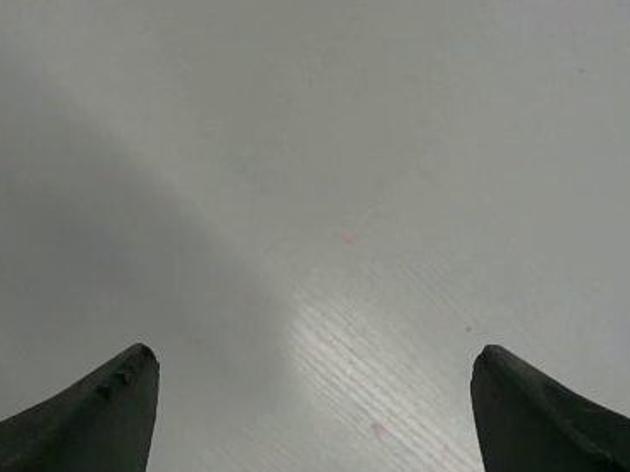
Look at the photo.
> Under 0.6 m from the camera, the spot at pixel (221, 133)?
yes
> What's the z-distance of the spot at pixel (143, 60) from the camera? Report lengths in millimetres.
Depth: 384 mm.
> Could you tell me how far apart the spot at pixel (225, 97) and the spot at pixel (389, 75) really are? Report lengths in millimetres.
It's about 99 mm.
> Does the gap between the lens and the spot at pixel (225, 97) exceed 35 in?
no
